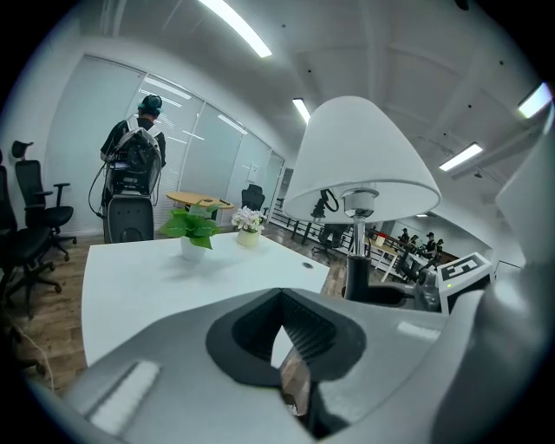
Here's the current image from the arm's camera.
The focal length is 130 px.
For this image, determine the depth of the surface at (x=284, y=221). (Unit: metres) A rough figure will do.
About 4.5 m.
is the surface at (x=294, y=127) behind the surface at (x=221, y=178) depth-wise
Yes.
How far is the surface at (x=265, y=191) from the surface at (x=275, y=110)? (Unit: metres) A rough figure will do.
About 2.2 m.
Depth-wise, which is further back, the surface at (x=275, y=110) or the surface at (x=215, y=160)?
The surface at (x=275, y=110).
